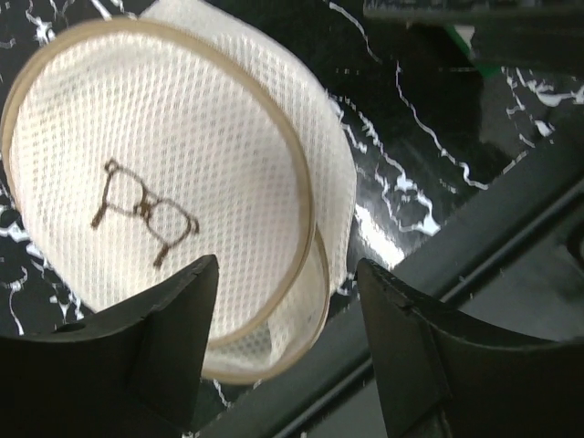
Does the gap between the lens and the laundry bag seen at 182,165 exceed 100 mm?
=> Yes.
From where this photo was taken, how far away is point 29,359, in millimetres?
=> Approximately 45 mm.
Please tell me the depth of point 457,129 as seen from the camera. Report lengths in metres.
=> Approximately 0.204 m.
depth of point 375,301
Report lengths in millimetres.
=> Approximately 125 mm.
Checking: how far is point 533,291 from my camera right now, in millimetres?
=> Approximately 207 mm.
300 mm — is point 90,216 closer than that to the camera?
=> Yes.
